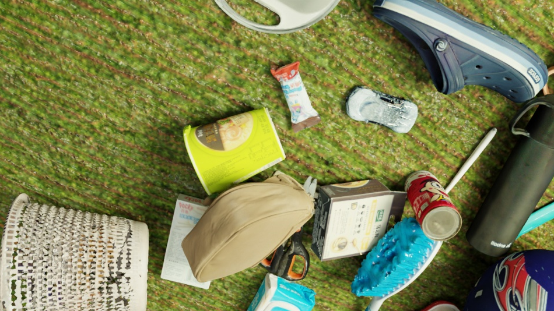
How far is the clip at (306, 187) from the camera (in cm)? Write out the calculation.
Edges: (272, 175), (314, 210)
True size ≈ 8.4 cm
Apparent size = √((314 − 272)² + (210 − 175)²) = 55 px
Focal length ≈ 540 px
Distance from the camera = focal length × true size / apparent size = 540 × 8.4 / 55 = 82.5 cm
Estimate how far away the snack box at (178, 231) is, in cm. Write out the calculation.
Edges: (200, 199), (183, 283)
True size ≈ 14.3 cm
Apparent size = √((200 − 183)² + (283 − 199)²) = 86 px
Distance from the camera = focal length × true size / apparent size = 540 × 14.3 / 86 = 89.8 cm
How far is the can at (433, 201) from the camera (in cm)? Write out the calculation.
Edges: (413, 172), (450, 238)
True size ≈ 11.0 cm
Apparent size = √((450 − 413)² + (238 − 172)²) = 76 px
Distance from the camera = focal length × true size / apparent size = 540 × 11.0 / 76 = 78.2 cm
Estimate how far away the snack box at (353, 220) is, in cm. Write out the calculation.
Edges: (313, 218), (401, 218)
True size ≈ 13.5 cm
Apparent size = 401 − 313 = 88 px
Distance from the camera = focal length × true size / apparent size = 540 × 13.5 / 88 = 82.8 cm
